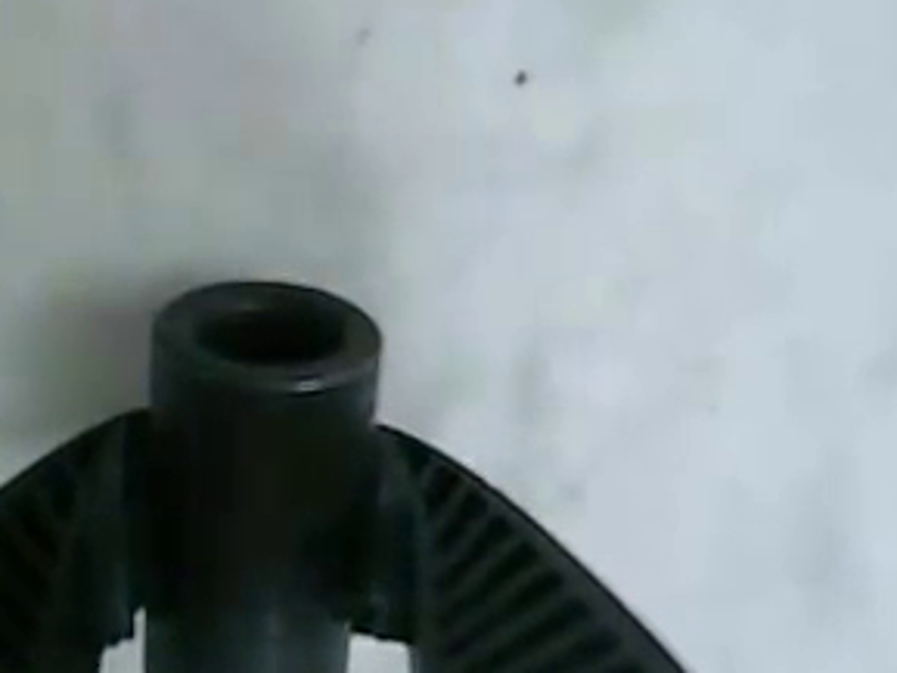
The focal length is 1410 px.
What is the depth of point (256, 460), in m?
0.109
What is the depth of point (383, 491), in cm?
11.7
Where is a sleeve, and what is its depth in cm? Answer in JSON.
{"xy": [262, 587], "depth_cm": 11.4}
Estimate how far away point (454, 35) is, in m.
0.116
